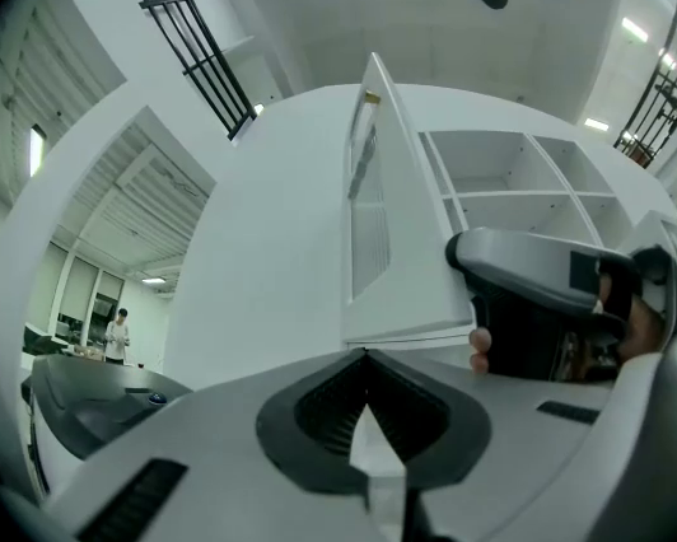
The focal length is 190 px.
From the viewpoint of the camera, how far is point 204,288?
0.93 meters

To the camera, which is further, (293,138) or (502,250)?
(293,138)

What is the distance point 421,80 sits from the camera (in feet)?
7.46

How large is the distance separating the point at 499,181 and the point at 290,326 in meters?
1.05

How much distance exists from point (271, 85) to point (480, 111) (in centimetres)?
366.0

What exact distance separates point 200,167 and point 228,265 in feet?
3.18

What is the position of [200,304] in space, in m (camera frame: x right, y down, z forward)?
(-0.708, 0.182, 0.899)

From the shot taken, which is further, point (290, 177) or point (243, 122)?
point (243, 122)

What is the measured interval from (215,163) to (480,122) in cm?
200.3

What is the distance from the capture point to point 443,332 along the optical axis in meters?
0.32

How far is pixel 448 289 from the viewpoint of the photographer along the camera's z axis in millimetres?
108

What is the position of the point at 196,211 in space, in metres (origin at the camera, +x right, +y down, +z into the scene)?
(-1.723, -0.664, 2.015)

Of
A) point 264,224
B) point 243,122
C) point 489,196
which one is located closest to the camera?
point 489,196

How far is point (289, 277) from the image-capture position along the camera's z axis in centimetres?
76.2

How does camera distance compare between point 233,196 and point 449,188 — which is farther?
point 233,196

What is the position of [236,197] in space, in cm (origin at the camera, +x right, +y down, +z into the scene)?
(-66.7, -45.2, 112.4)

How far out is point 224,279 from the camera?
2.921 ft

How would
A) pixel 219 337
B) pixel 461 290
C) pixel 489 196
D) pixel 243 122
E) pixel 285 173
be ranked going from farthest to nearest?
pixel 243 122, pixel 285 173, pixel 219 337, pixel 489 196, pixel 461 290

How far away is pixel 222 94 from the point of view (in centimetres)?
150.6

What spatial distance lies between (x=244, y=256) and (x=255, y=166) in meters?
0.75

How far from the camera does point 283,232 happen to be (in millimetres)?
861

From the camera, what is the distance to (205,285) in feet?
3.05

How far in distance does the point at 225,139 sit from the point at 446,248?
2.04m
